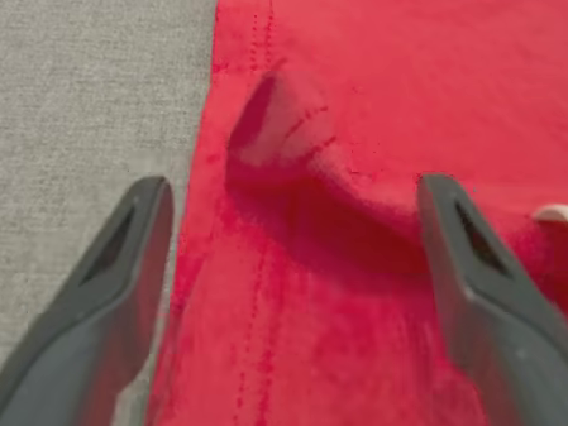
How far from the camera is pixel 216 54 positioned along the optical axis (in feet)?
0.59

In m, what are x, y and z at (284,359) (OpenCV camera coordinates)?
(0.000, 0.027, 0.125)

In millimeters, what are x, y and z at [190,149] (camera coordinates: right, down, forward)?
(-25, -16, 163)

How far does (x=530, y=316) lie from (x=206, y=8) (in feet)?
0.54

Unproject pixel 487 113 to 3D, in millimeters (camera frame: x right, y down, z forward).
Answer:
(56, -27, 170)

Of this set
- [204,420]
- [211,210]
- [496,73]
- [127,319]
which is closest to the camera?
[127,319]

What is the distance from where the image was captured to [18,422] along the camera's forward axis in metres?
0.07

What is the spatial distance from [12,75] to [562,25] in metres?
0.17

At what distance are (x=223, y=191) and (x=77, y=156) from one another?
0.137 ft

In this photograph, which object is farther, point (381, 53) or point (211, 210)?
point (381, 53)

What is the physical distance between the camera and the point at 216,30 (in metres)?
0.19

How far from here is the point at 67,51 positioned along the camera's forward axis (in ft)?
0.63

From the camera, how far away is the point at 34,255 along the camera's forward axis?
14.3 centimetres

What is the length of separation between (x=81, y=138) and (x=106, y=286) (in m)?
0.09

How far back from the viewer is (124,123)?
16.9 centimetres

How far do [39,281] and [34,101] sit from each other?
61 mm

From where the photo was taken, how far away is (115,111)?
172 millimetres

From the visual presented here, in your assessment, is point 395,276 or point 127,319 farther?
point 395,276

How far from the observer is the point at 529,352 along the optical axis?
7.3 cm

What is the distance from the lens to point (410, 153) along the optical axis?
15.9 cm

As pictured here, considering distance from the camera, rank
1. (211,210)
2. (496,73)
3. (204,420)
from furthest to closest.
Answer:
(496,73), (211,210), (204,420)

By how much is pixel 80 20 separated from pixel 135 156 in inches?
2.75

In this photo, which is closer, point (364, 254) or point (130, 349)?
point (130, 349)
